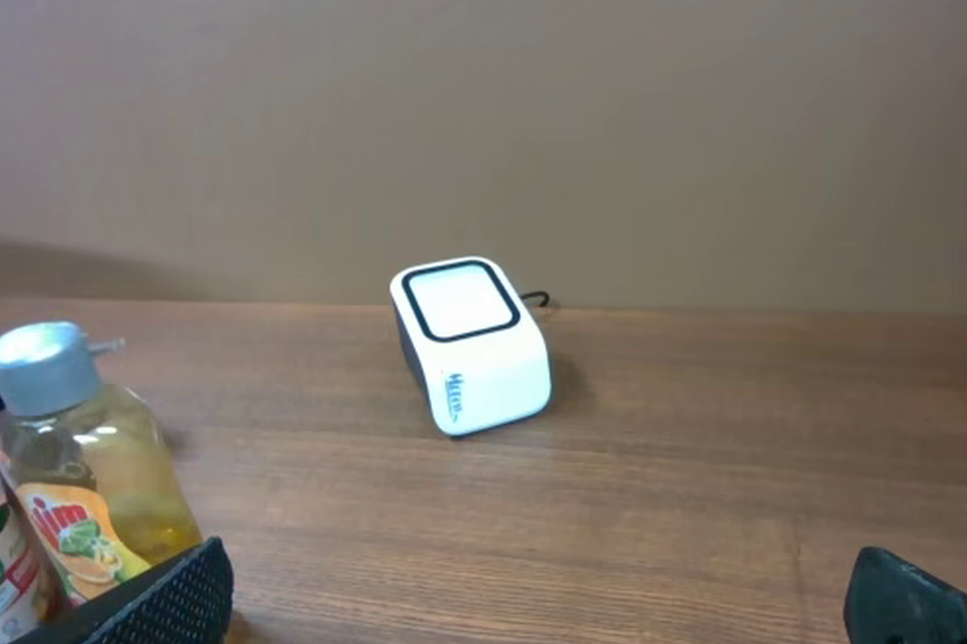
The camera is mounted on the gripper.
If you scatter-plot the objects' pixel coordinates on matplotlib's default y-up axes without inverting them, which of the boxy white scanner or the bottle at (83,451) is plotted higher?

the bottle

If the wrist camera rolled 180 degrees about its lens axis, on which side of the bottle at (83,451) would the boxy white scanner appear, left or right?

left

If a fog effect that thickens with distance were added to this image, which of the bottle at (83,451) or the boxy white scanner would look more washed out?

the boxy white scanner

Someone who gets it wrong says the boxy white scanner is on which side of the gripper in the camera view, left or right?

right

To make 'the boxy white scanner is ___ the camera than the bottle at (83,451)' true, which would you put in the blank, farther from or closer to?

farther from

